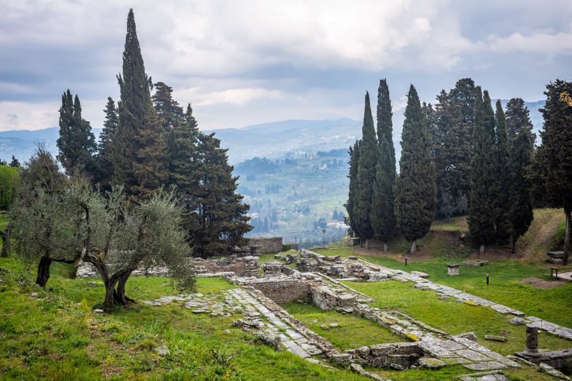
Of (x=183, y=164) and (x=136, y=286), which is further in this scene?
(x=183, y=164)

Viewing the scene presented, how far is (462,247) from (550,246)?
21.8 ft

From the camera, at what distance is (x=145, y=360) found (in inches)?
358

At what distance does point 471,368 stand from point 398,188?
26804 millimetres

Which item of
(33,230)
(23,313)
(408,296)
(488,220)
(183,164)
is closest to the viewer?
(23,313)

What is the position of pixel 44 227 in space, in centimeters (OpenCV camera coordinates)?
(-961, 146, 1569)

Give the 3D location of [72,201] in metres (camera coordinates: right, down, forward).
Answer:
(-8.40, 0.44, 15.51)

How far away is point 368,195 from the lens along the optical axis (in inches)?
1629

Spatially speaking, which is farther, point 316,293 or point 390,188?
point 390,188

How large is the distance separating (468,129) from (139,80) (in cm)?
3628

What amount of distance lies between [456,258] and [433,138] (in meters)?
16.7

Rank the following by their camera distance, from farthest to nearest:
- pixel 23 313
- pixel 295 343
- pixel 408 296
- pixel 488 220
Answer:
1. pixel 488 220
2. pixel 408 296
3. pixel 295 343
4. pixel 23 313

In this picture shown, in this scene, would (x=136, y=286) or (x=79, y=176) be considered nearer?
(x=136, y=286)

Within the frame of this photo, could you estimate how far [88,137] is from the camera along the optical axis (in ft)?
161

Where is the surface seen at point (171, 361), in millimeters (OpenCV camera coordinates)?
(-2667, 4004, 9203)

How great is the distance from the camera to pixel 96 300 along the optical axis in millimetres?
16734

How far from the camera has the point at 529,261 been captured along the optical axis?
29047 millimetres

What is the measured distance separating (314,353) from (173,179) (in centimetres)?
3027

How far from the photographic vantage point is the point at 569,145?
26.5 m

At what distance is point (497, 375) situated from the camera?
1070 cm

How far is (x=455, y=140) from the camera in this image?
139ft

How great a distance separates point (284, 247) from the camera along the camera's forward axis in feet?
137

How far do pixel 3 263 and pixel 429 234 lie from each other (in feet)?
112
